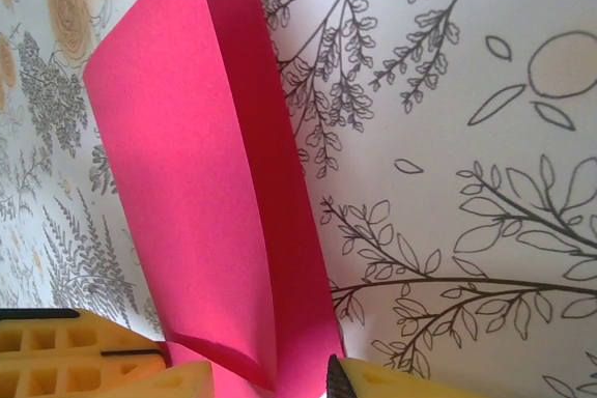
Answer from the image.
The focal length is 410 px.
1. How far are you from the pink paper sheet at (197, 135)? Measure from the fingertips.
2.4 in
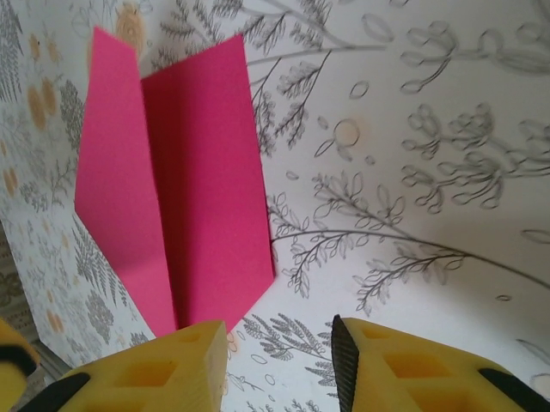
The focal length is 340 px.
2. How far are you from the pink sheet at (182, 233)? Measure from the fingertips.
4.0 in
